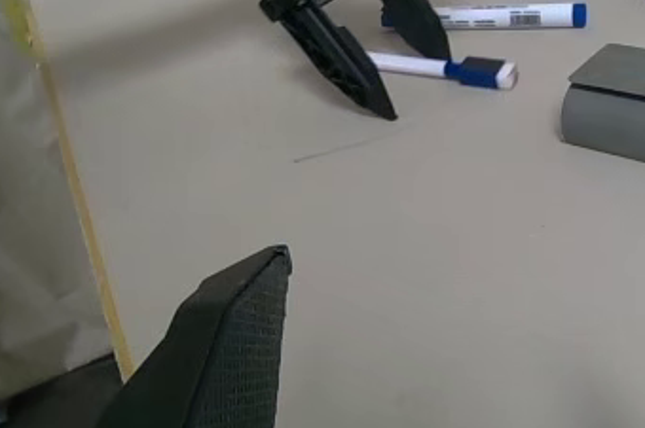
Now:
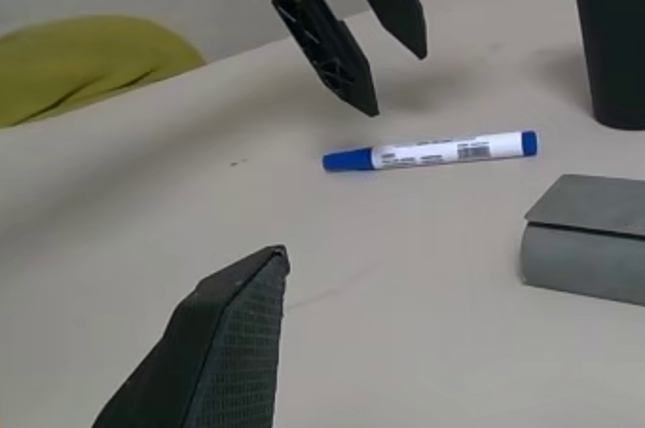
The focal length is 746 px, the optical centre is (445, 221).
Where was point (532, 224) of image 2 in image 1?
[574, 85]
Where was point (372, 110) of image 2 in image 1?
moved
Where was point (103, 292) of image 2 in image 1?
[178, 123]
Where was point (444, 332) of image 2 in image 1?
[487, 176]
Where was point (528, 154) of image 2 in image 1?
[577, 25]
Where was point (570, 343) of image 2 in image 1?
[598, 193]
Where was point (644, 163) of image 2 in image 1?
out of view
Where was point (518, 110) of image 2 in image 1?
out of view
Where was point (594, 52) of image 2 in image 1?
out of view
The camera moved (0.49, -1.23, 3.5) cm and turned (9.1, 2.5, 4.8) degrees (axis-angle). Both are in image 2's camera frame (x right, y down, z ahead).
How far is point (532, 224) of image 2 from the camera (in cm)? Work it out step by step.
Match in image 1: (574, 85)
Lens distortion: small
Without the rotation = (574, 85) rotated by (-9.1, -2.5, -4.8) degrees = (532, 197)
Shift in y = 197 - 224 = -27 px
Pixels from centre = 197 - 221 = -24 px
Depth = (focal length * move down - pixels from centre * move ahead) / shift = (746 * (-1.23) - (-24) * 3.5) / (-27) = (-917.58 - (-84)) / (-27) = -833.58 / (-27) = 30.9 cm
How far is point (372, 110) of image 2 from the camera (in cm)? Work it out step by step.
Match in image 1: it moved, so can't triangulate
Depth by eye ~ 42.2 cm
